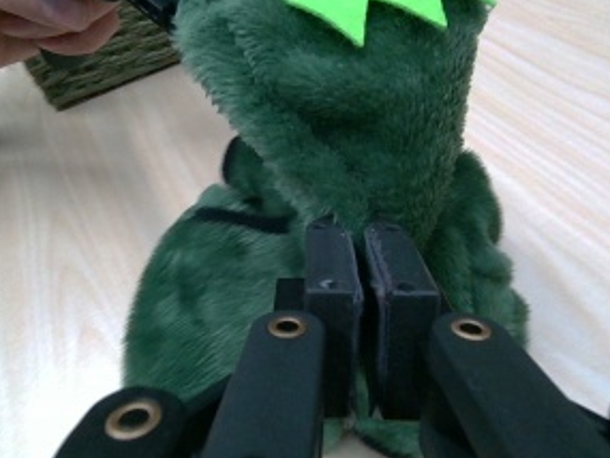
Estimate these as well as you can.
What's the depth of the point at (309,16) in this frame?
9.0cm.
Can you tell if the point at (332,3) is more than 6.5cm away from the camera?
Yes.
Which would the camera see as farther away: the point at (142,219) or the point at (538,54)?
The point at (538,54).
What's the camera's distance to the point at (386,371)?
7.5cm.
